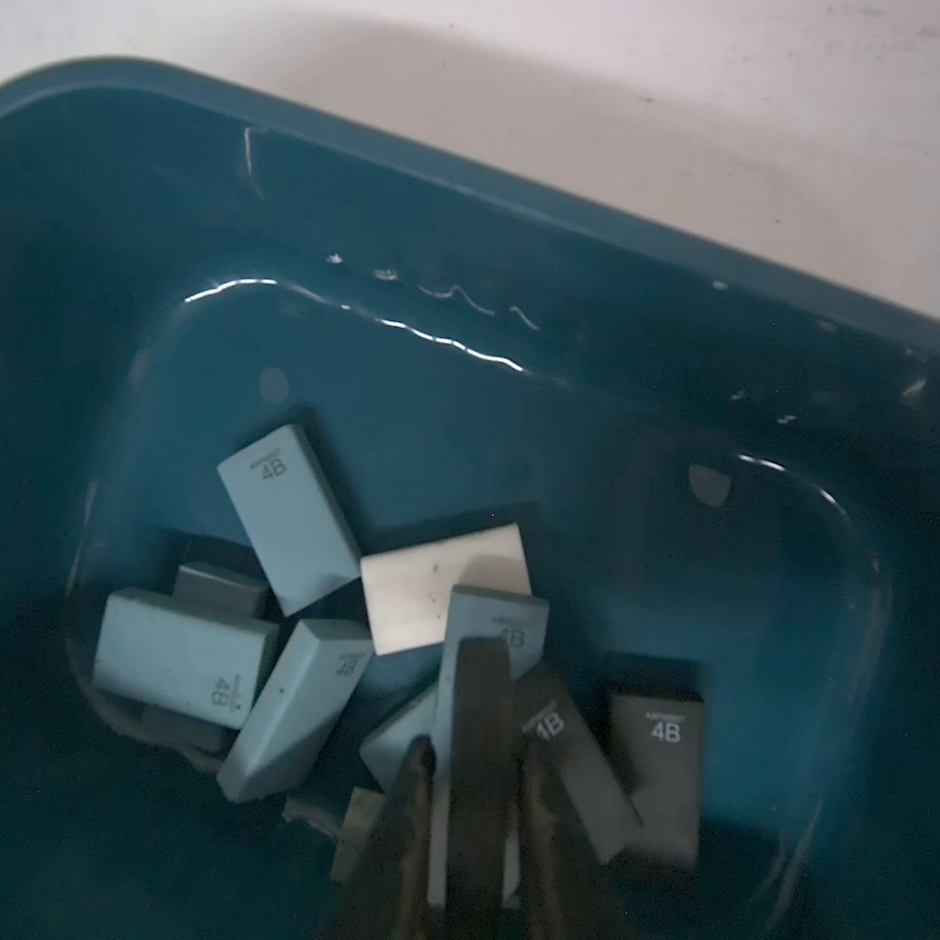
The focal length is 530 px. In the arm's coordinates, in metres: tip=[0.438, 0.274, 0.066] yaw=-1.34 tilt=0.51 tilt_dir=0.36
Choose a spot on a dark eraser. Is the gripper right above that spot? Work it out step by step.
Dark eraser: at (548, 716)
Going straight down, the gripper lands at: (470, 767)
Offset right in the picture ~ 0.016 m
Offset up in the picture ~ -0.002 m
Picture right, in the arm's axes = (cos(yaw), sin(yaw)) = (cos(-1.34), sin(-1.34)) = (0.229, -0.973)
Picture up, in the arm's axes = (-sin(yaw), cos(yaw)) = (0.973, 0.229)
Move = offset right * picture right + offset up * picture up = 0.016 * (0.229, -0.973) + (-0.002) * (0.973, 0.229) = (0.002, -0.016) m
Goal = tip + move = (0.438, 0.274) + (0.002, -0.016) = (0.440, 0.258) m
Distance to move = sqrt(0.002**2 + (-0.016)**2) = 0.016 m
Lined up (within 0.02 m)? 0.016 < 0.02, so yes
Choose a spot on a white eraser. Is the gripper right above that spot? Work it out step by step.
White eraser: at (412, 576)
Going straight down, the gripper lands at: (470, 767)
Offset right in the picture ~ -0.019 m
Offset up in the picture ~ 0.025 m
Picture right, in the arm's axes = (cos(yaw), sin(yaw)) = (cos(-1.34), sin(-1.34)) = (0.229, -0.973)
Picture up, in the arm's axes = (-sin(yaw), cos(yaw)) = (0.973, 0.229)
Move = offset right * picture right + offset up * picture up = -0.019 * (0.229, -0.973) + 0.025 * (0.973, 0.229) = (0.020, 0.024) m
Goal = tip + move = (0.438, 0.274) + (0.020, 0.024) = (0.458, 0.298) m
Distance to move = sqrt(0.020**2 + 0.024**2) = 0.031 m
Lined up (within 0.02 m)? 0.031 >= 0.02, so no
